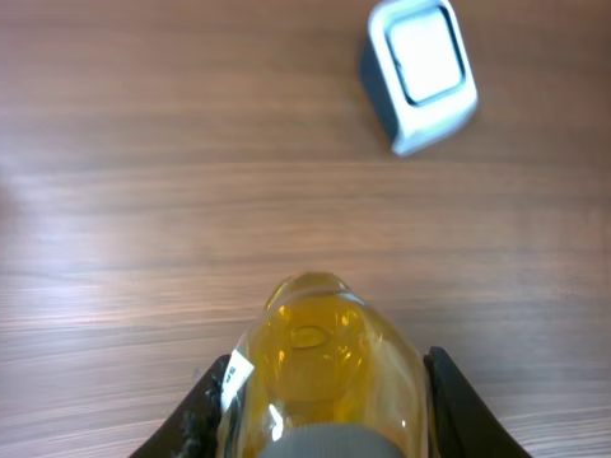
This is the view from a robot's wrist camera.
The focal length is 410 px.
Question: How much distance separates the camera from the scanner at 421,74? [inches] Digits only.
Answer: 14

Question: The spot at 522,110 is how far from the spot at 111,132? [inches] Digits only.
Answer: 17

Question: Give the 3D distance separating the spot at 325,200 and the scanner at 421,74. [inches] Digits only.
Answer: 6

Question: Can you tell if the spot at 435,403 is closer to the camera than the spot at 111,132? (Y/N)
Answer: Y

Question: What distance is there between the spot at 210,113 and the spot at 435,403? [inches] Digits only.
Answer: 15

